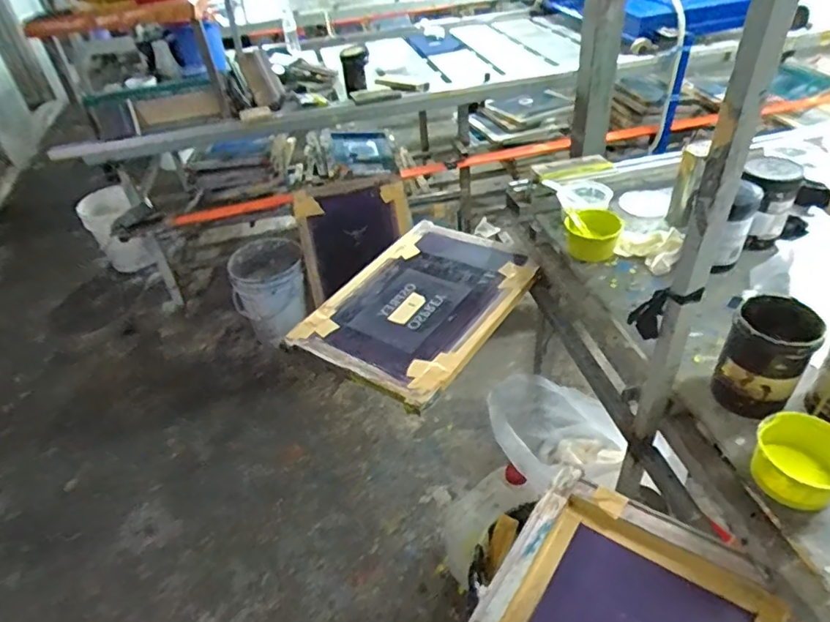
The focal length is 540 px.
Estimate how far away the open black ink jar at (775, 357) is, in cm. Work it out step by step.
Opposite edges: (797, 299), (730, 411)
Physical span ≈ 19.3 cm
Span in pixels = √((797 − 730)² + (411 − 299)²) = 131 px
Distance = focal length × physical span / span in pixels = 540 × 19.3 / 131 = 79.6 cm
